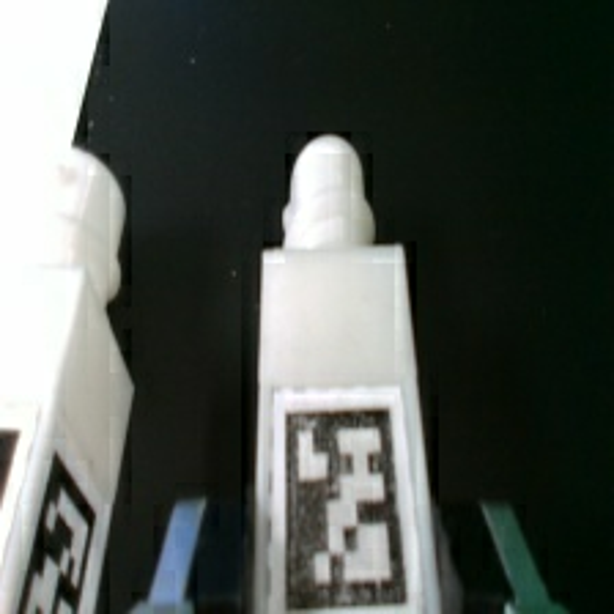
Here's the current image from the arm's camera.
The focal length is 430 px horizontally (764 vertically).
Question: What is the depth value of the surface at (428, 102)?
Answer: 151 millimetres

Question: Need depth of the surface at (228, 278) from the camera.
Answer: 126 millimetres

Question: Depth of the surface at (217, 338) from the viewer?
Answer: 119 millimetres

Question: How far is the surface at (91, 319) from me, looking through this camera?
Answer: 91 millimetres

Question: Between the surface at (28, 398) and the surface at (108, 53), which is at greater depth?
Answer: The surface at (108, 53)

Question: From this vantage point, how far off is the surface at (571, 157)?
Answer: 142 millimetres

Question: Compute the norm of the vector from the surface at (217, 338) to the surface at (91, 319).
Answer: 35 millimetres

